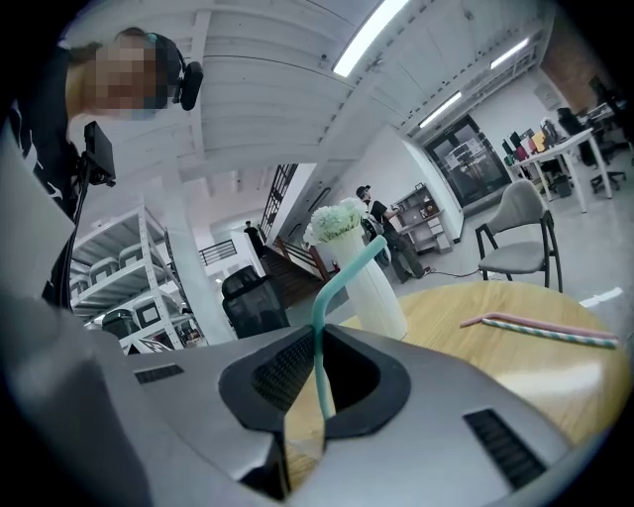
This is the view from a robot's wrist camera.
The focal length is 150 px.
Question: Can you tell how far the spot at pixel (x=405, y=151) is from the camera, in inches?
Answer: 98.4 inches

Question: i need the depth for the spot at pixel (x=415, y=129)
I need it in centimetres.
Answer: 286.5 centimetres

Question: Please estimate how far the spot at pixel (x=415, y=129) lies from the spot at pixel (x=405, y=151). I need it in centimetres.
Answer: 141.8 centimetres

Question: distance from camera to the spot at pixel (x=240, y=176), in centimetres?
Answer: 350.9 centimetres

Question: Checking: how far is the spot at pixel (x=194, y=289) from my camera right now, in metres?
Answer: 1.139 metres

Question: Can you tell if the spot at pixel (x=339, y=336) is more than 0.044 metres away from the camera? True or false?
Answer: true

